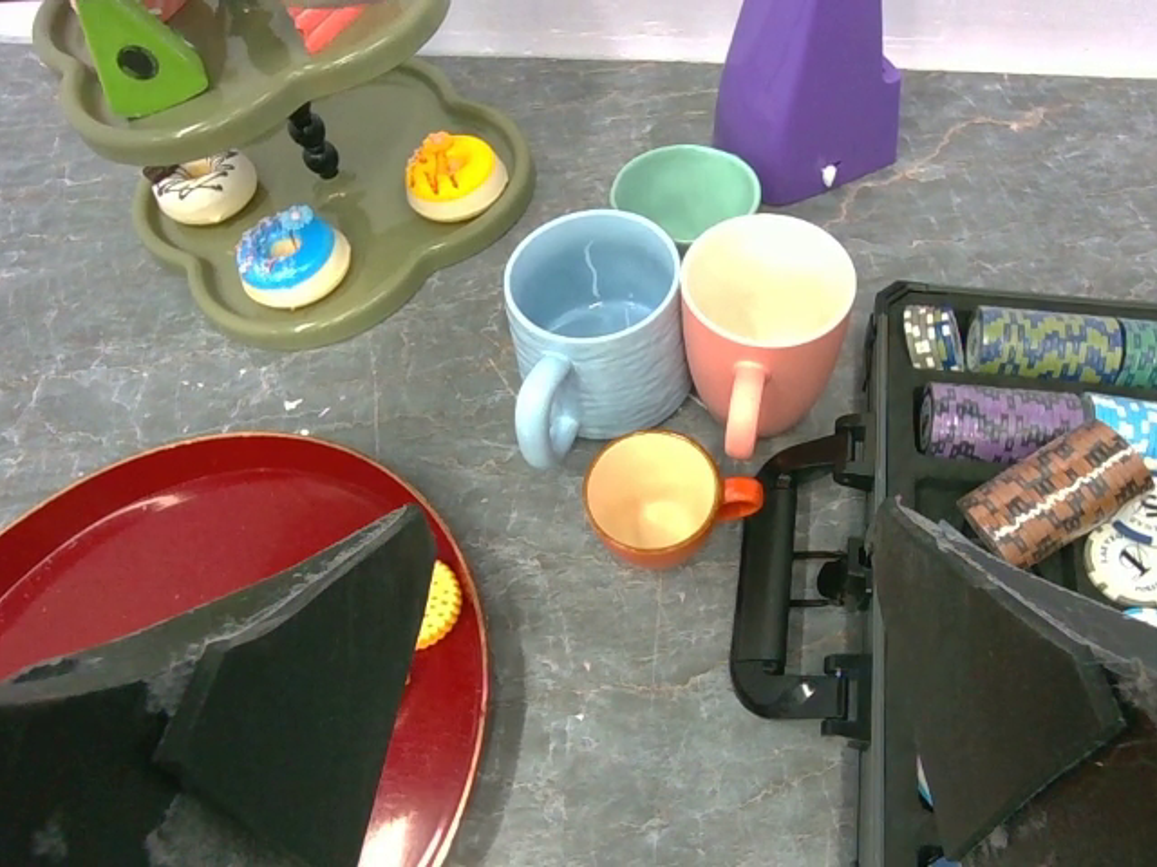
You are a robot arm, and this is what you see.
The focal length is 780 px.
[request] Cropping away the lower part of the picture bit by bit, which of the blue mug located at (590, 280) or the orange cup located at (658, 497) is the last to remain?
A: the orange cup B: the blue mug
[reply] B
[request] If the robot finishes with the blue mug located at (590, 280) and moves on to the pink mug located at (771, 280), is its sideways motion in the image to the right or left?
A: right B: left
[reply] A
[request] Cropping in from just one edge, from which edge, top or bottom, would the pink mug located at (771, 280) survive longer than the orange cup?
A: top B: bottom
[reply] B
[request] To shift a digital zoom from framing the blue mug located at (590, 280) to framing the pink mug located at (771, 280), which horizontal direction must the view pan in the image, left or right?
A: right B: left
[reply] A
